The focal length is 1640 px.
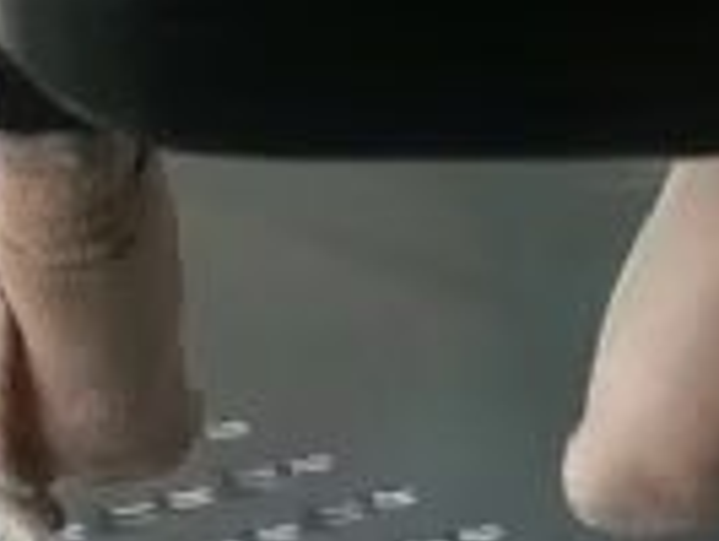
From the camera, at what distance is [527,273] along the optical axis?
41.2cm

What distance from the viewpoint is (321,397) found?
14.62 inches

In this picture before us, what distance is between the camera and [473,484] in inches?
14.38

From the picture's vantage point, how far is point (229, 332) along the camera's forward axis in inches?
14.90

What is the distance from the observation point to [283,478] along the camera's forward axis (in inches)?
14.01

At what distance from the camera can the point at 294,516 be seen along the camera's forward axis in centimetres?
35.0

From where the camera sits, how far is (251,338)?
0.379 metres
